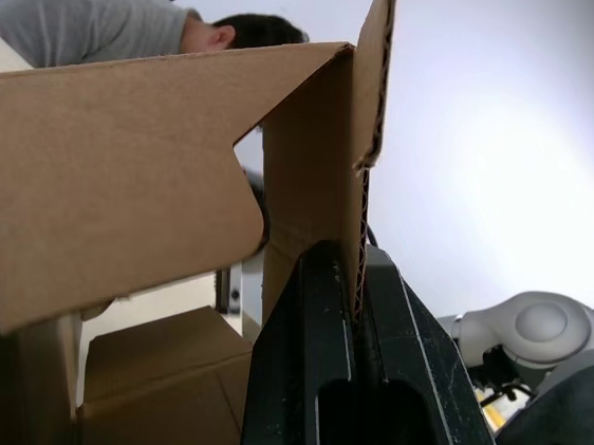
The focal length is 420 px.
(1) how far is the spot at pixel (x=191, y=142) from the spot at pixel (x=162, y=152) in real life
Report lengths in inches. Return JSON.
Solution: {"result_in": 0.2}
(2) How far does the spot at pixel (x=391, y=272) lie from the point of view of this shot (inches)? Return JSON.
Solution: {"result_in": 2.8}
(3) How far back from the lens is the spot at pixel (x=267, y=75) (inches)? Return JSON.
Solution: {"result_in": 2.9}
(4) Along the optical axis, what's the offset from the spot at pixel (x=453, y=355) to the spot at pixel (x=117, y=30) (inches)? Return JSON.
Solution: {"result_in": 28.8}
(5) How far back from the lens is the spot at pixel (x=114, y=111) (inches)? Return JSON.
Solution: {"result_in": 2.6}
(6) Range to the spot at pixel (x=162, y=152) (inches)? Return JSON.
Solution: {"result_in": 2.6}
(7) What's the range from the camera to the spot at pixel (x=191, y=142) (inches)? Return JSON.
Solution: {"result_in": 2.7}
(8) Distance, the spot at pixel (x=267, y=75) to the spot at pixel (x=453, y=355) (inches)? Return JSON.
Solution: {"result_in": 2.2}
